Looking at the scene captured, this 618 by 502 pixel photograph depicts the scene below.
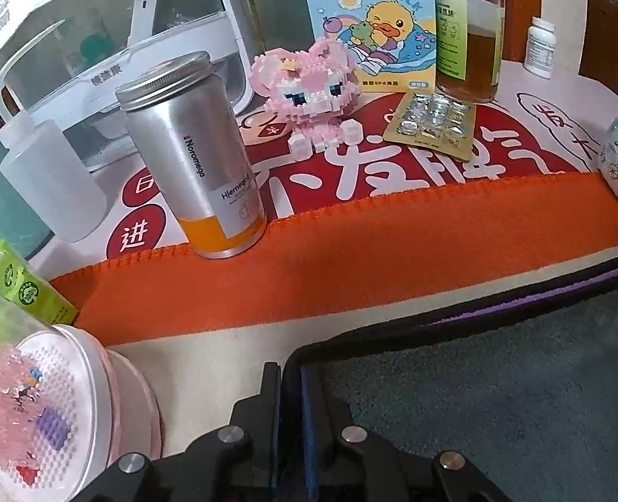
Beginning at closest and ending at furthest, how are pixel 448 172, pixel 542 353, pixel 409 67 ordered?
1. pixel 542 353
2. pixel 448 172
3. pixel 409 67

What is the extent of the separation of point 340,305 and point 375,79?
0.831ft

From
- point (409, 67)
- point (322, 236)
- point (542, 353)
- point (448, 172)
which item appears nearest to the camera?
point (542, 353)

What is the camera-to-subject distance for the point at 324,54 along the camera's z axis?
20.2cm

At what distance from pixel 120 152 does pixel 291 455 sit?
0.345 metres

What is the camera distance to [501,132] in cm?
24.6

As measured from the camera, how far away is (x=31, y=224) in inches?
8.66

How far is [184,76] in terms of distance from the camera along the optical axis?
115 mm

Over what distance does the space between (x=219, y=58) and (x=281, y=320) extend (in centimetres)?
23.8

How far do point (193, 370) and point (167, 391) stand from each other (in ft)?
0.059

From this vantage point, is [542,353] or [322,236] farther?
[322,236]

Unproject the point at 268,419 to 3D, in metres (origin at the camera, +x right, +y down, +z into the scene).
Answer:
(-0.011, 0.046, 0.079)

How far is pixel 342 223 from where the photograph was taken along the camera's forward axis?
191 mm

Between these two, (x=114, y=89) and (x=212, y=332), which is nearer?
(x=212, y=332)

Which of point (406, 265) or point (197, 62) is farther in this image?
point (406, 265)

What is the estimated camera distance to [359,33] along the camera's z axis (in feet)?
0.833

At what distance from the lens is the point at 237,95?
29.0 cm

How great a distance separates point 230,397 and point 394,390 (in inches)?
2.93

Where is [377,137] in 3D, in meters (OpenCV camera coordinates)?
(0.057, -0.094, 0.248)

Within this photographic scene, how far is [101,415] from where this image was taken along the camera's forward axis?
92mm

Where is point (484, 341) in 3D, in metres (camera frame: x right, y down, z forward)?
(0.079, 0.037, 0.122)

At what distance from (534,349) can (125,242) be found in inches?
10.65

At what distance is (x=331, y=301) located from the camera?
6.26 inches
